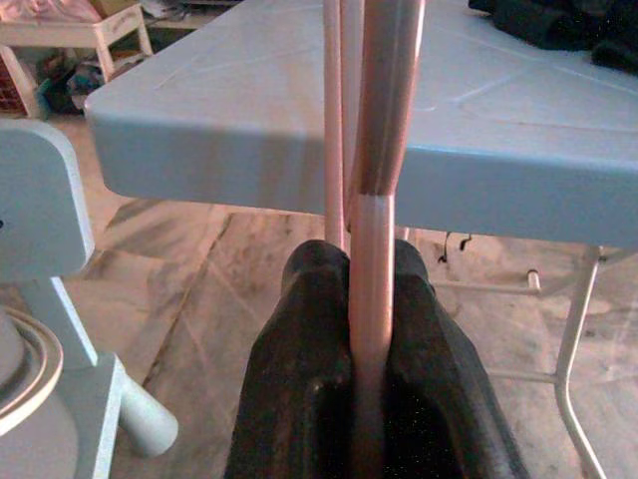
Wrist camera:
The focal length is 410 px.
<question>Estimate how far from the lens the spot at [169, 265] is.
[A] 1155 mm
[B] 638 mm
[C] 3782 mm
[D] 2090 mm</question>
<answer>[A]</answer>
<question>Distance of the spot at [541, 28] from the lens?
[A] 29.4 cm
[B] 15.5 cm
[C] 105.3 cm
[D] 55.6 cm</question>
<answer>[A]</answer>
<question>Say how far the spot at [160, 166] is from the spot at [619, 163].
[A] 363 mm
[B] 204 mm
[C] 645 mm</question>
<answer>[B]</answer>
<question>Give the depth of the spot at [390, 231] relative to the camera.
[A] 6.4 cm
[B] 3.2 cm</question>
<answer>[A]</answer>
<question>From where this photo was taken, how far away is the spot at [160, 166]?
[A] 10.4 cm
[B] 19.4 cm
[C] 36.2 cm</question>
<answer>[B]</answer>
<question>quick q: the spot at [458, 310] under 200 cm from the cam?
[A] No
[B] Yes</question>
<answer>[B]</answer>
